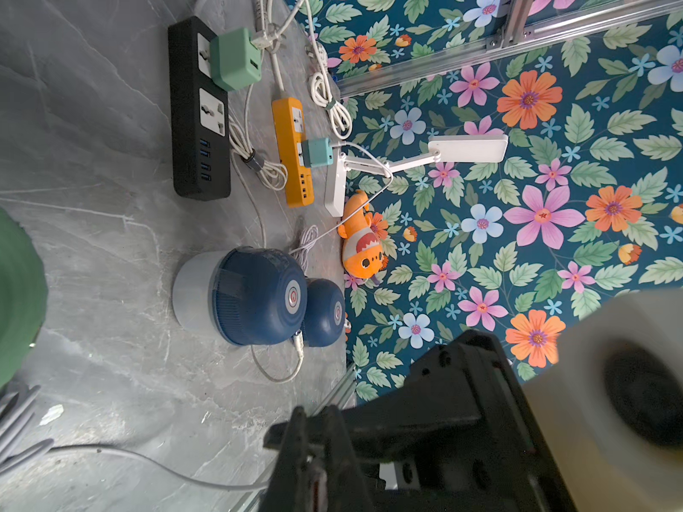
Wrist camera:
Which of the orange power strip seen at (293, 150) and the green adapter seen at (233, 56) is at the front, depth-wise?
the green adapter
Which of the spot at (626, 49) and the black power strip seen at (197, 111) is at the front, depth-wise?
the black power strip seen at (197, 111)
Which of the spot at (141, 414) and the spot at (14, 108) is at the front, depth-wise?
the spot at (14, 108)
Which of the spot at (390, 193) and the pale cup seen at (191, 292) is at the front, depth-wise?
the pale cup seen at (191, 292)
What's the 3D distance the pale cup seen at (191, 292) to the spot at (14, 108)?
16.1cm
